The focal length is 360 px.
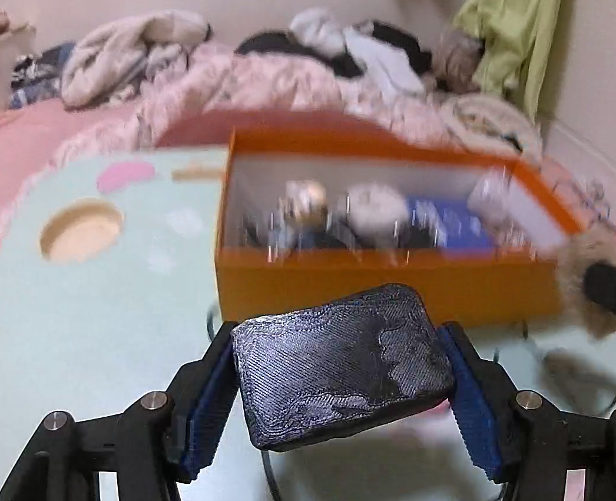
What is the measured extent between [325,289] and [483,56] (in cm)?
115.6

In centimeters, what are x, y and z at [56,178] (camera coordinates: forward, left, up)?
(28.6, 24.7, 6.5)

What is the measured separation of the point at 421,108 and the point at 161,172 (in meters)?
0.83

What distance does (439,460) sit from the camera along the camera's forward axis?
148 millimetres

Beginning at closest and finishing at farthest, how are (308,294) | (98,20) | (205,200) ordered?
(308,294)
(205,200)
(98,20)

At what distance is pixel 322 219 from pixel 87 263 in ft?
0.55

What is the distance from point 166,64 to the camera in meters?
0.96

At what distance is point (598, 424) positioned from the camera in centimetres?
5.8

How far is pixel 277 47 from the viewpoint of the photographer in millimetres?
932

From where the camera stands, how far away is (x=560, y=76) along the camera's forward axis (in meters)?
0.80

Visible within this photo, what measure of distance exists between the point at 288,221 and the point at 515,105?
3.272 ft

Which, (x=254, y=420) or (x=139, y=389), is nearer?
(x=254, y=420)

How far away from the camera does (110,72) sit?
34.86 inches

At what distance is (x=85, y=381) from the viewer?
0.518 ft

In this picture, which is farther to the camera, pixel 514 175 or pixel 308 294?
pixel 514 175

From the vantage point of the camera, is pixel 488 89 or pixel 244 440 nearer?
pixel 244 440

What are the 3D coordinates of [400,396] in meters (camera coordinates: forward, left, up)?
(0.086, -0.023, -0.038)

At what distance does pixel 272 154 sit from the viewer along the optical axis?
10.13 inches

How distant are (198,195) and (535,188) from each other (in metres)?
0.29

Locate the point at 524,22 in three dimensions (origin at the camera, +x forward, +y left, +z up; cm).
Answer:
(71.8, -58.4, 62.9)

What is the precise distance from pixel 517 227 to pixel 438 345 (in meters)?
0.23

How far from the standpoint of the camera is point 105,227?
0.825ft

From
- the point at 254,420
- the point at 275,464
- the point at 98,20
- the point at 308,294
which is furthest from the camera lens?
the point at 98,20
